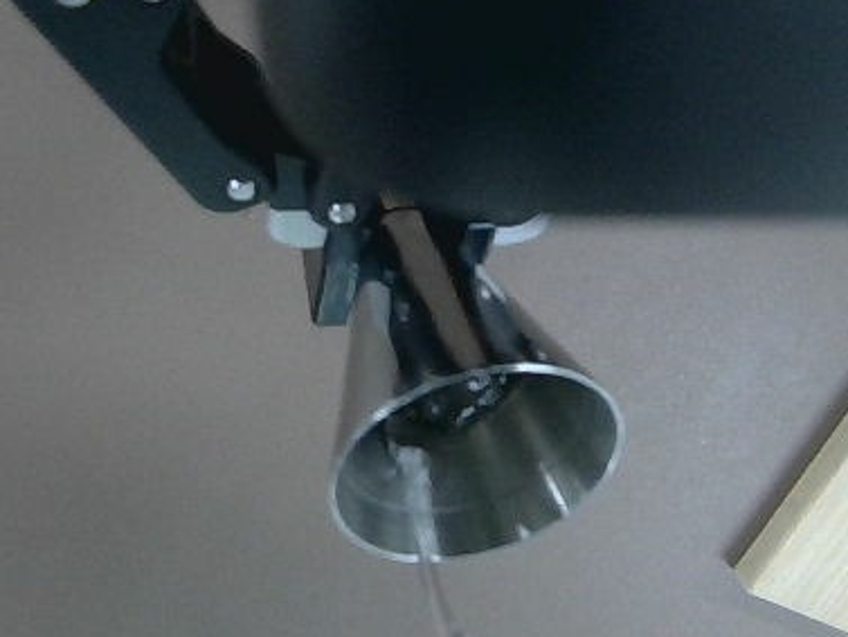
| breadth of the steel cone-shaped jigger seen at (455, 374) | 4.5 cm |
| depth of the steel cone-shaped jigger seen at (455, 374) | 15.7 cm |
